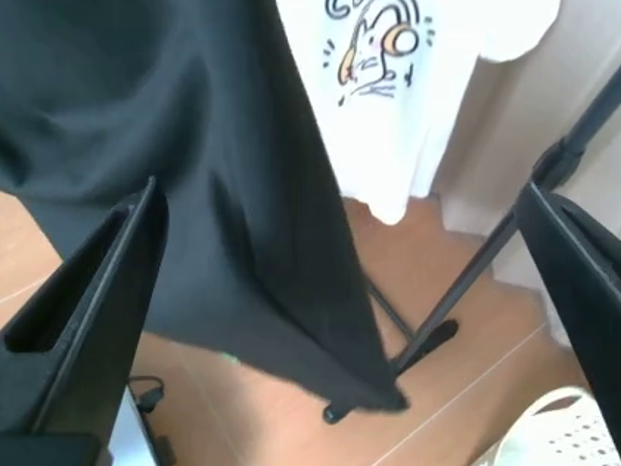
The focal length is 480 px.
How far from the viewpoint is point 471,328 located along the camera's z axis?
1.25m

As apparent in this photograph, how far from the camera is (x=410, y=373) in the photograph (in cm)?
118.3

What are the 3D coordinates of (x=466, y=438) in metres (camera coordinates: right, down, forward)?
(0.362, 0.476, 1.114)

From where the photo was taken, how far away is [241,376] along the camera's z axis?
3.782 ft

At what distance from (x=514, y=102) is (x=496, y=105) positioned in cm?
3.5

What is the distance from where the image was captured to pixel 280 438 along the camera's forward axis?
1.09 m

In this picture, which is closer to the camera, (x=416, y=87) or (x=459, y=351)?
(x=416, y=87)

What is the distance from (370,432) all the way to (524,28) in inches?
35.24

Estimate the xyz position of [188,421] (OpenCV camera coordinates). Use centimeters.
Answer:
(-27.9, 42.8, 109.4)

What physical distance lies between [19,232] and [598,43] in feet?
4.47

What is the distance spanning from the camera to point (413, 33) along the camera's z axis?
0.59 metres

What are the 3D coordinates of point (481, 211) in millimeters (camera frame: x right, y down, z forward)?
(454, -58, 1270)

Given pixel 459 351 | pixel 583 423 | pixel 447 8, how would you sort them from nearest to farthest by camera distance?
1. pixel 447 8
2. pixel 583 423
3. pixel 459 351

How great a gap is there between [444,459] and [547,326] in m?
0.45

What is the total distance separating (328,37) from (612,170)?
643 mm

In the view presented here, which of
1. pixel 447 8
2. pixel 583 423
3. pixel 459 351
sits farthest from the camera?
pixel 459 351

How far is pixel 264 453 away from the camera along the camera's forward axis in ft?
3.52

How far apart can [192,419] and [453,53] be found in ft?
3.08

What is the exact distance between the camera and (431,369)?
3.914ft

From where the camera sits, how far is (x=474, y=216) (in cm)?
130.0

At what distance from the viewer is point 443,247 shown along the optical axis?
137.4cm

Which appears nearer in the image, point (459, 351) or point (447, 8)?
point (447, 8)
